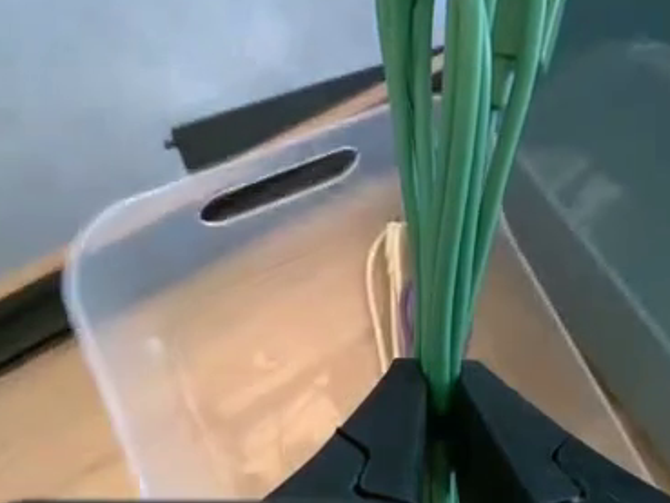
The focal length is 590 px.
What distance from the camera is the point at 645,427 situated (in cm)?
23.9

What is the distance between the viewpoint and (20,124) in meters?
1.212

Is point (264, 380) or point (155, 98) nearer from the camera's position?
point (264, 380)

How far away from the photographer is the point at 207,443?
22.8cm

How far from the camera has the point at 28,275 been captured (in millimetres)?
242

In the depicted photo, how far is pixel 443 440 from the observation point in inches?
3.69

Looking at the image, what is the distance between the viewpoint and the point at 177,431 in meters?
0.229

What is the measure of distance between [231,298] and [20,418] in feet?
0.297

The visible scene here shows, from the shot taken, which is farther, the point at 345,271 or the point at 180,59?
the point at 180,59

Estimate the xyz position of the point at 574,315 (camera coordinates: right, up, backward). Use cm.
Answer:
(10.7, -2.8, -25.5)

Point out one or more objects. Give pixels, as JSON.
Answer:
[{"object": "clear tub", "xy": [171, 249]}, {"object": "green cable", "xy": [449, 187]}]

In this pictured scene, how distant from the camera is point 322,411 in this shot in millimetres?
235

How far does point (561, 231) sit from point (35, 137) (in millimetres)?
1186

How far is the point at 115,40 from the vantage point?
1.300 m

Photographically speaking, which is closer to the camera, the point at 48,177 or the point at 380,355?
the point at 380,355

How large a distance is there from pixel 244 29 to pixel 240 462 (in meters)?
1.255

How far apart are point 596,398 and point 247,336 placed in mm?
151

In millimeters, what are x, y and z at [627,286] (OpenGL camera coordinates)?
(134, -16, -259)
